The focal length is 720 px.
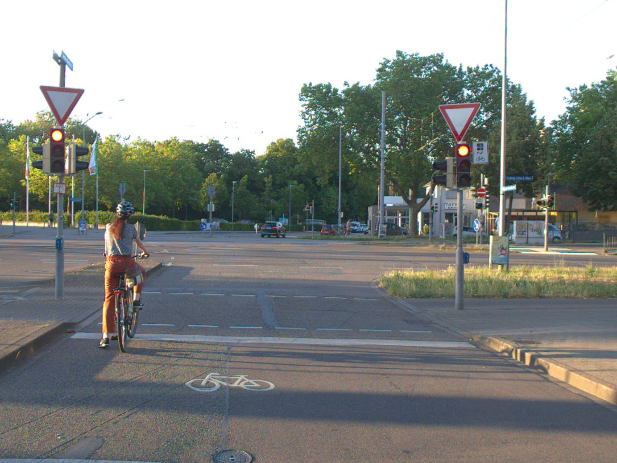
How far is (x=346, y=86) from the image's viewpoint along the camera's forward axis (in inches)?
2689

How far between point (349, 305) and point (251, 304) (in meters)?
2.03

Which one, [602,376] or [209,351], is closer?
[602,376]

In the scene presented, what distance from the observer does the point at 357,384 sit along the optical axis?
730 cm

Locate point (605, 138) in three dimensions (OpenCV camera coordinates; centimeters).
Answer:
(2488, -744, 6180)

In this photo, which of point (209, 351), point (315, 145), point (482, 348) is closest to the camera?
point (209, 351)

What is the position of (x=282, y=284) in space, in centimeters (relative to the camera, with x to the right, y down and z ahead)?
(-66, 129, 1856)

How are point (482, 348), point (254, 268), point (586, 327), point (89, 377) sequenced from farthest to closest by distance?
1. point (254, 268)
2. point (586, 327)
3. point (482, 348)
4. point (89, 377)

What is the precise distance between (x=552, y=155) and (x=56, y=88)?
52.1 m

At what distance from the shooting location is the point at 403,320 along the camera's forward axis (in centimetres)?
1286

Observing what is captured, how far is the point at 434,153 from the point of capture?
65.3m

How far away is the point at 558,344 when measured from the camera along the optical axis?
9.54m

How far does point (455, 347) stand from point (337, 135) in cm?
5788

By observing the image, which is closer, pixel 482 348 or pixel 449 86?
pixel 482 348

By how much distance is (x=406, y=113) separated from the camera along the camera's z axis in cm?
6788

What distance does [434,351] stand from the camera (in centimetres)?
943

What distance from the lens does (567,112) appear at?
71.2 meters

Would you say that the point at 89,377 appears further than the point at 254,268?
No

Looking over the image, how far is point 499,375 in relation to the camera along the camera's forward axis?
8092 millimetres

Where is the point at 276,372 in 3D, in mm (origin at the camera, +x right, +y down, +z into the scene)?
(-348, 1463, 7866)

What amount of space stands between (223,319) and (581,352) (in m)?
5.68

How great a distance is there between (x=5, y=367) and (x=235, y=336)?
140 inches

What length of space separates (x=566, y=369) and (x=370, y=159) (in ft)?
208
